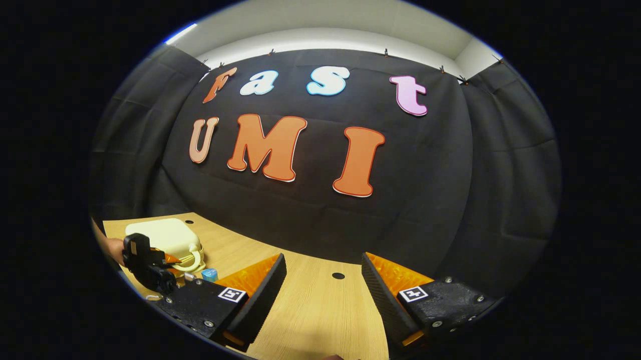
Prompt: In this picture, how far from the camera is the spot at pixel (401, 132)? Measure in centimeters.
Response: 57.5 cm

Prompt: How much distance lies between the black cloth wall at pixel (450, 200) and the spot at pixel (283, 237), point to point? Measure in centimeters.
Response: 79.3 cm

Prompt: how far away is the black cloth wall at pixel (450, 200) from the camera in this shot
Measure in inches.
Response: 21.8 in

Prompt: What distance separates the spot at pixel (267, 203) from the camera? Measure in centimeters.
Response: 67.7 cm

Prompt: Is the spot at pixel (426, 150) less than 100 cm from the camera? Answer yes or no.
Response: Yes

